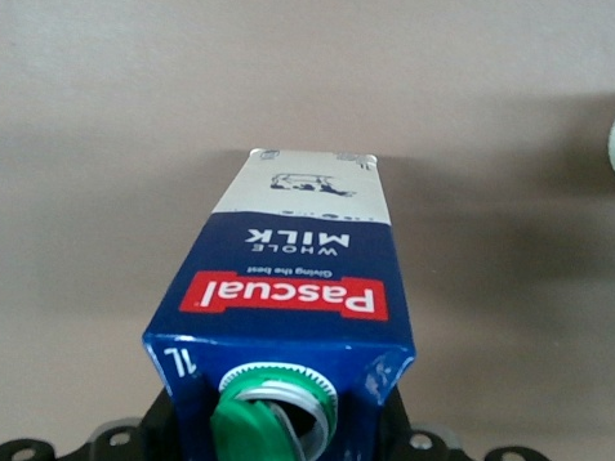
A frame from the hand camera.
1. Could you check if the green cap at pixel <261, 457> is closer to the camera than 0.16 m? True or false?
true
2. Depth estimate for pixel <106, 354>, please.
Approximately 0.407 m.
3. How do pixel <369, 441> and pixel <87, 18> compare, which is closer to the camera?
Closer: pixel <369, 441>
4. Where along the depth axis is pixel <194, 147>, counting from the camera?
Depth: 0.360 m.
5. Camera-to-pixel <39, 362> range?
It's roughly 0.411 m from the lens.
